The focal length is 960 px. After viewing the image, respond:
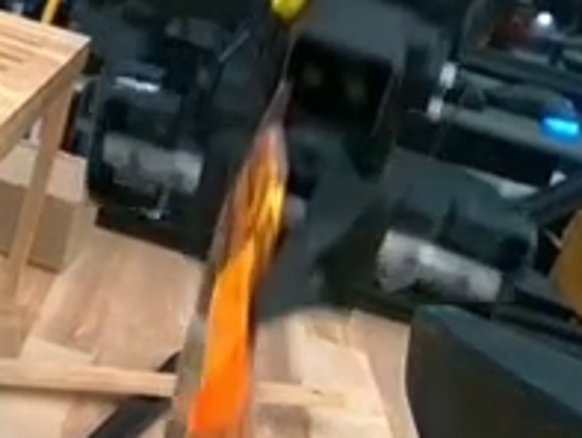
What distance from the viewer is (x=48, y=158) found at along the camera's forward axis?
0.538 meters

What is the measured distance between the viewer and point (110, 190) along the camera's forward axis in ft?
1.443

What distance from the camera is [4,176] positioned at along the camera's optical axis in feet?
2.012

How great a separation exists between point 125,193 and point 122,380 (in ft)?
0.383

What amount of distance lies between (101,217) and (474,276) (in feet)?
1.339

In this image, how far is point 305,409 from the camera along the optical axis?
0.570m

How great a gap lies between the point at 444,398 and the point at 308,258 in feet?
0.922

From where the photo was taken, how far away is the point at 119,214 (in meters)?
0.745

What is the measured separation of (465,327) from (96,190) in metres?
0.359

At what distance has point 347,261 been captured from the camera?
395mm

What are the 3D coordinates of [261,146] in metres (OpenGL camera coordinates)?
(-0.013, 0.029, -0.387)

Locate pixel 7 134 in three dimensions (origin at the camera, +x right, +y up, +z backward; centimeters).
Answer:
(-9.6, 2.8, -31.4)

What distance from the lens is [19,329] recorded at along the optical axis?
0.528 metres

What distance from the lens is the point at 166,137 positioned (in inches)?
16.58

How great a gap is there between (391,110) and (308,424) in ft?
0.733

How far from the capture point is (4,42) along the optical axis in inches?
16.73

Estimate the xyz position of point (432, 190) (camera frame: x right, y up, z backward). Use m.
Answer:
(0.053, 0.011, -0.402)
